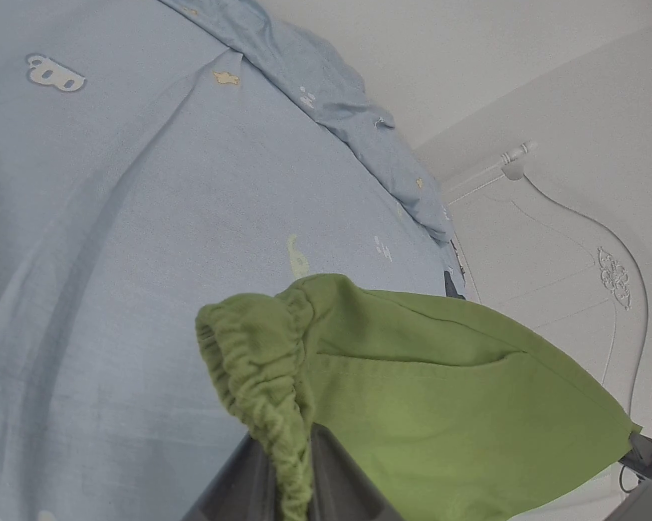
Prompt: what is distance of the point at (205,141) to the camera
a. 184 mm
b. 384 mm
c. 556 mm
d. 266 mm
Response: a

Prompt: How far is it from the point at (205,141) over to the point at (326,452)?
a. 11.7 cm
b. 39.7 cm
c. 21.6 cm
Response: c

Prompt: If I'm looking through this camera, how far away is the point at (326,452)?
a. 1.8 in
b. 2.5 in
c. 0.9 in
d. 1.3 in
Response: b

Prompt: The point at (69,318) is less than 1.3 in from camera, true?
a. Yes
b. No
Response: b

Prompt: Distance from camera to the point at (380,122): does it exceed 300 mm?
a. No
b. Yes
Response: b

